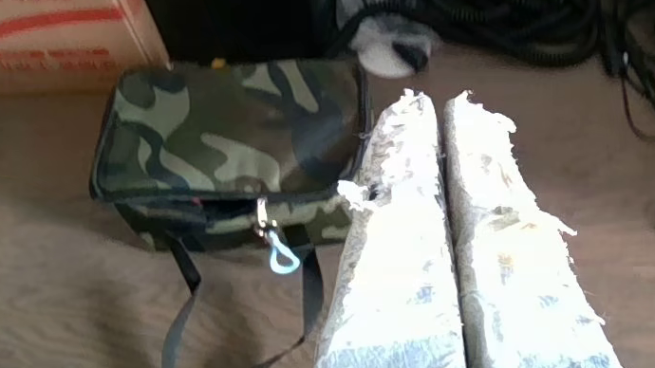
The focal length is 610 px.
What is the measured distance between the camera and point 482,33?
964mm

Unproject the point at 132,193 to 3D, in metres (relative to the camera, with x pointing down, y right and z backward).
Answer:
(0.010, -0.219, -0.718)

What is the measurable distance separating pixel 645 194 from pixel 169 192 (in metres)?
0.627

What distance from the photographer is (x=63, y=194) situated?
946 mm

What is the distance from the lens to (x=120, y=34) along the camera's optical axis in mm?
923

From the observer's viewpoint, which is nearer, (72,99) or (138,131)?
(138,131)

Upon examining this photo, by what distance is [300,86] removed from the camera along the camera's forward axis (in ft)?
2.497

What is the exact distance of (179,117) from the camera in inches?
29.77

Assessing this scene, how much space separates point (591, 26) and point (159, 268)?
76.3cm

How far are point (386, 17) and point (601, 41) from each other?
0.355m

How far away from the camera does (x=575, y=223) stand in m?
0.802

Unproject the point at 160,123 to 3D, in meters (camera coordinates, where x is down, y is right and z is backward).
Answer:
(-0.073, -0.198, -0.755)

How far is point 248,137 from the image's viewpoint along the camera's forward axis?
2.397 ft

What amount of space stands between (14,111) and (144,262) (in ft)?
1.298

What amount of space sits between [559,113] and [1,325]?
0.832 meters

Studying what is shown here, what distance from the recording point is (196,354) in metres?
0.783

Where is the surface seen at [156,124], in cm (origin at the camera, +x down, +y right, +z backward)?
(-7.1, -20.4, -75.4)

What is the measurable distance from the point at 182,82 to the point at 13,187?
36.6 cm

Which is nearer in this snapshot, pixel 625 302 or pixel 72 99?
pixel 625 302

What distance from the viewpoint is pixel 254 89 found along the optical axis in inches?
30.06

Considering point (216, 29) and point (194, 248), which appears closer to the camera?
point (194, 248)
